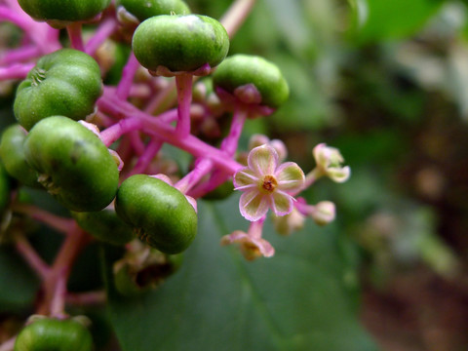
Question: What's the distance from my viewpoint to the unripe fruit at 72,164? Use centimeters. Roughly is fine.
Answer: 5cm

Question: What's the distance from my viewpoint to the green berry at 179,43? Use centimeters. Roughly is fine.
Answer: 6cm

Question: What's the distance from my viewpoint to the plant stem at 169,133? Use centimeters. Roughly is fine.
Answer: 7cm

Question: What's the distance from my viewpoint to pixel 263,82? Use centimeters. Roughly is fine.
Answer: 7cm

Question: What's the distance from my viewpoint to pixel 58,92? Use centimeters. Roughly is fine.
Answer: 6cm

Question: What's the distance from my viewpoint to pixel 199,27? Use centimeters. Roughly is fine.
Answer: 6cm

